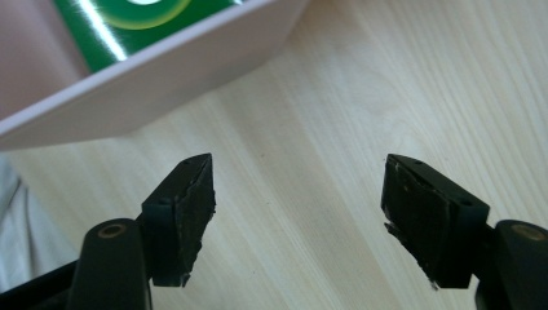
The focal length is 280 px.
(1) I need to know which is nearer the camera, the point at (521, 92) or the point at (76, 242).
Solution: The point at (76, 242)
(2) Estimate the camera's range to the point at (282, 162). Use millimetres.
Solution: 212 millimetres
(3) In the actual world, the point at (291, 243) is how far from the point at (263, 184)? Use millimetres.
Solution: 53 millimetres
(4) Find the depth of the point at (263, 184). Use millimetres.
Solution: 212 millimetres
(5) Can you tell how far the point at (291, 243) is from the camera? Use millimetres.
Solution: 219 millimetres
